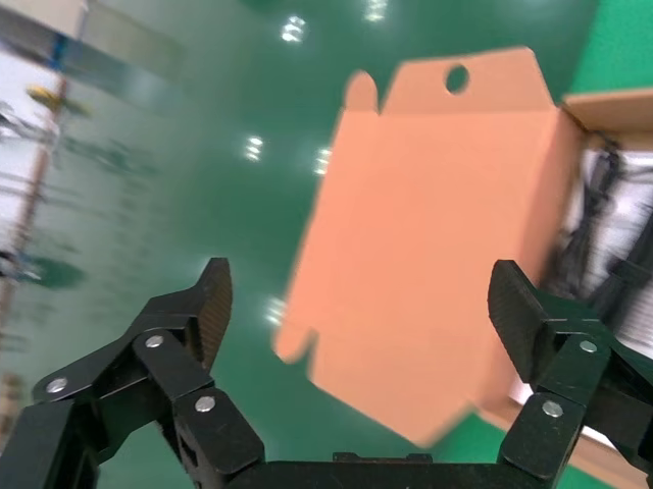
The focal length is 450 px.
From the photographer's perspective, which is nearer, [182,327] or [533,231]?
[182,327]

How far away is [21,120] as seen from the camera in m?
3.306

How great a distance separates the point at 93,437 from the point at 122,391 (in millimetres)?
11

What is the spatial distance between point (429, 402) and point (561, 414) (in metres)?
0.283

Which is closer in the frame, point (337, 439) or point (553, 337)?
point (553, 337)

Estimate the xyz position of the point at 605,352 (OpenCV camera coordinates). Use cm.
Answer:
(6.7, 2.6, 10.3)

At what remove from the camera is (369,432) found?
1.341ft

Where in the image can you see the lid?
(433, 233)

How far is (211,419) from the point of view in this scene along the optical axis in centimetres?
8.4

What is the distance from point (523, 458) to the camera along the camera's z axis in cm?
7.3

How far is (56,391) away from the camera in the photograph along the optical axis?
0.313 feet

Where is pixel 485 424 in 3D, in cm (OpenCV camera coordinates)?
(11.7, 13.3, 32.2)

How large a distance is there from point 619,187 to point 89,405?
11.91 inches

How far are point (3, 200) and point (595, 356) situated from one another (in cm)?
410.8

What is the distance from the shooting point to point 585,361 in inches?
3.95

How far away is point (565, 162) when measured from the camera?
0.995 ft

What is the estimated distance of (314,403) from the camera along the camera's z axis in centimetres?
46.7
